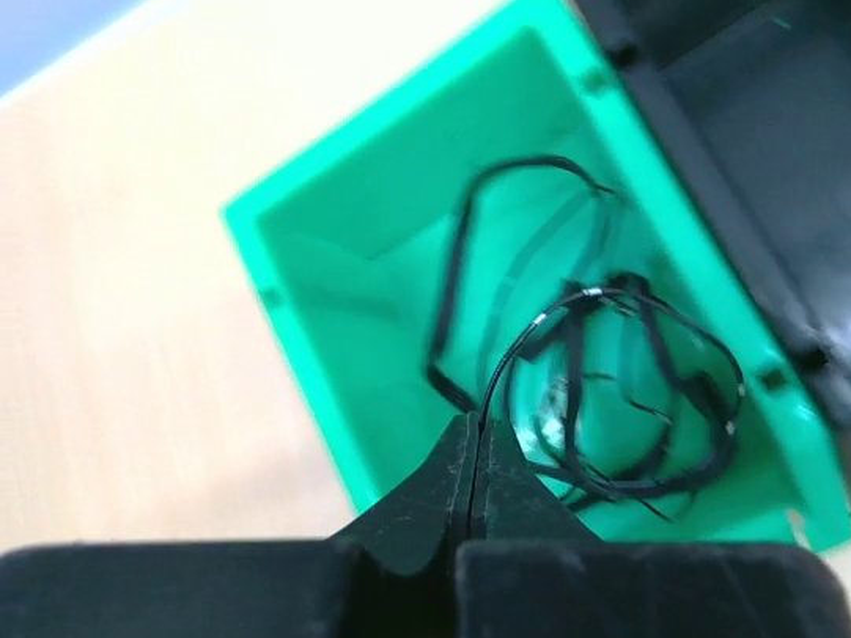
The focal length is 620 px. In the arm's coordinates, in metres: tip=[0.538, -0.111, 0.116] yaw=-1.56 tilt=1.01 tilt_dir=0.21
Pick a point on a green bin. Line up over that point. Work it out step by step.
Green bin: pixel (323, 274)
Going straight down, the gripper lands at: (559, 423)
Error right in the image ≈ -0.071 m
Error up in the image ≈ 0.051 m
Image right, in the arm's axes = (cos(yaw), sin(yaw)) = (cos(-1.56), sin(-1.56)) = (0.011, -1.000)
Image up, in the arm's axes = (-sin(yaw), cos(yaw)) = (1.000, 0.011)
Move = error right × image right + error up × image up = -0.071 × (0.011, -1.000) + 0.051 × (1.000, 0.011) = (0.050, 0.072) m
Target = tip + move = (0.538, -0.111) + (0.050, 0.072) = (0.588, -0.039) m
Distance to move = √(0.050² + 0.072²) = 0.088 m
Lined up to begin with (within 0.02 m)? 0.088 ≥ 0.02, so no
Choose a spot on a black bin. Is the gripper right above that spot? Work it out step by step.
Black bin: pixel (820, 148)
Going straight down, the gripper lands at: (559, 423)
Error right in the image ≈ 0.094 m
Error up in the image ≈ 0.095 m
Image right, in the arm's axes = (cos(yaw), sin(yaw)) = (cos(-1.56), sin(-1.56)) = (0.011, -1.000)
Image up, in the arm's axes = (-sin(yaw), cos(yaw)) = (1.000, 0.011)
Move = error right × image right + error up × image up = 0.094 × (0.011, -1.000) + 0.095 × (1.000, 0.011) = (0.096, -0.093) m
Target = tip + move = (0.538, -0.111) + (0.096, -0.093) = (0.634, -0.204) m
Distance to move = √(0.096² + (-0.093)²) = 0.134 m
Lined up (within 0.02 m)? 0.134 ≥ 0.02, so no
